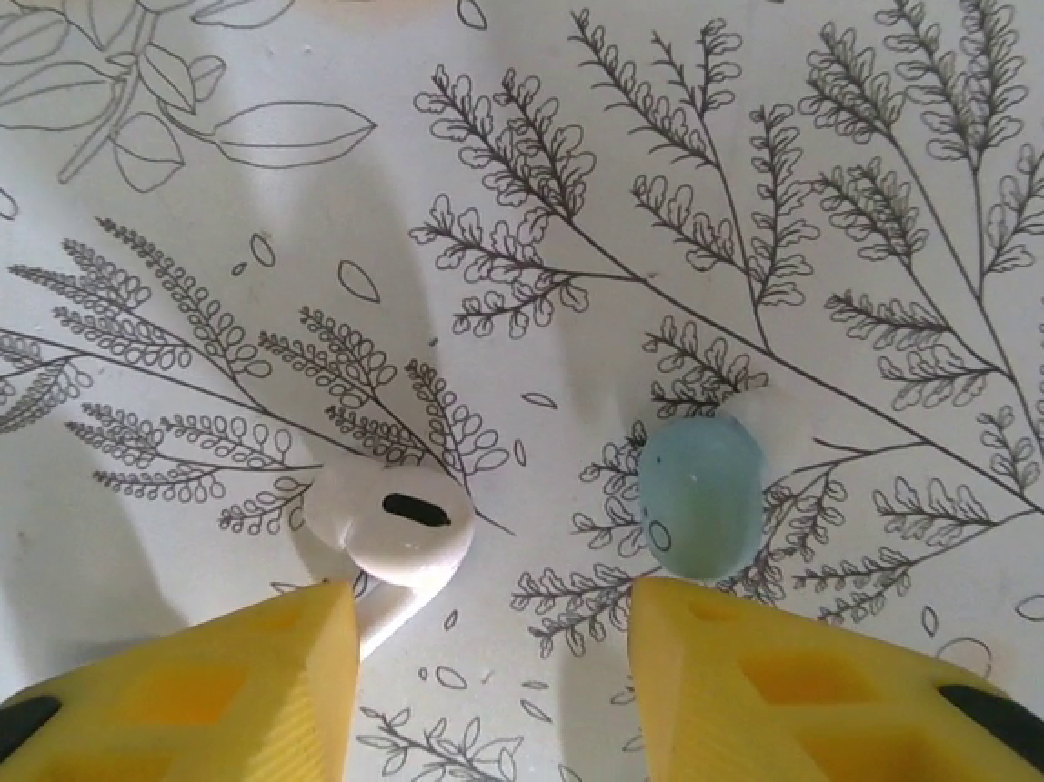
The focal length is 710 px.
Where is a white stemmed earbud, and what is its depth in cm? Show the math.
Pixel: (401, 519)
Endpoints: (366, 460), (425, 603)
Size in the image = sqrt((425 - 366)**2 + (603 - 460)**2) = 155 px
Actual size ~ 2.3 cm
Depth = focal length * actual size / size in the image = 710 * 2.3 / 155 = 10.5 cm
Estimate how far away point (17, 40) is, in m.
0.088
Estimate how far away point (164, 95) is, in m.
0.090
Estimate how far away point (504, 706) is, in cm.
10.7
